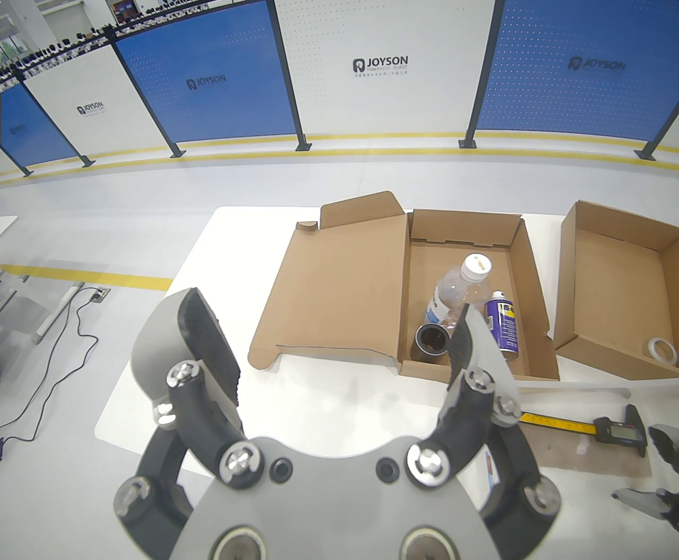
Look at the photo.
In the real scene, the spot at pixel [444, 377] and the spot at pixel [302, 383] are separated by 22.6cm, point to point.
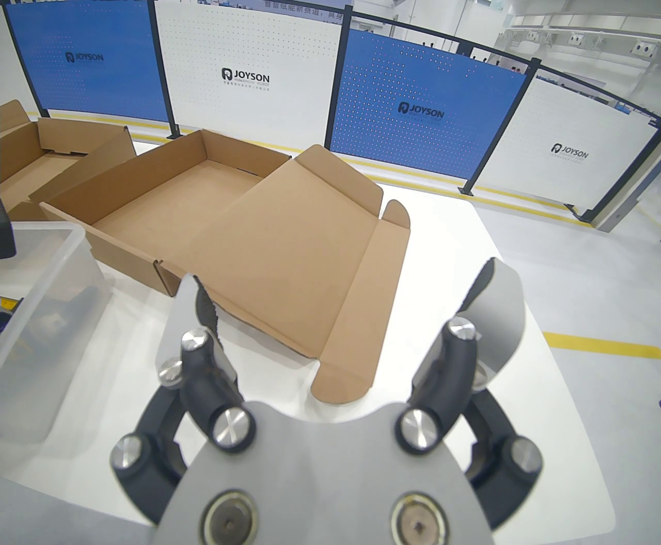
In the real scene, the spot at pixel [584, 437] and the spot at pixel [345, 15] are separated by 248.4cm, point to point.
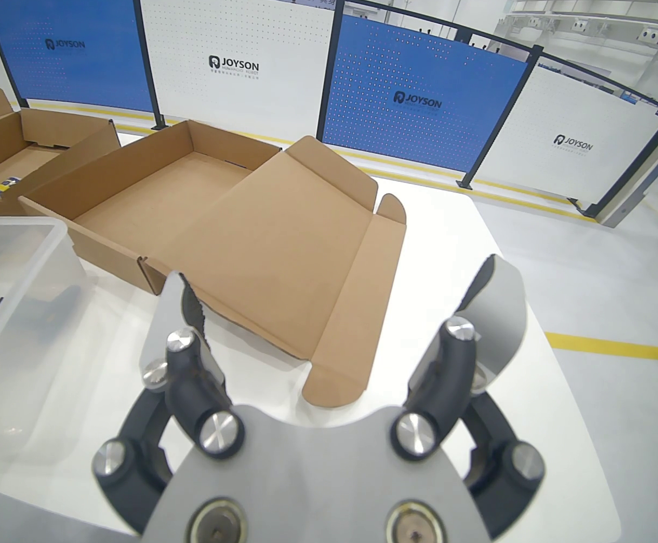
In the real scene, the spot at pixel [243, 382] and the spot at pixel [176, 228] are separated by 25.4cm, point to point.
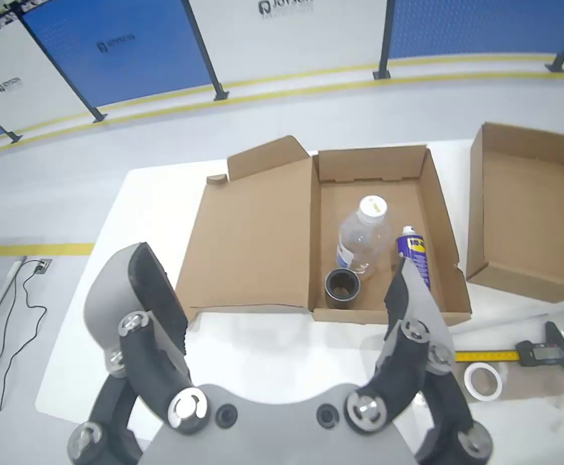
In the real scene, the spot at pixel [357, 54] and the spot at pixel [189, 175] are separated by 216.8cm, point to point.
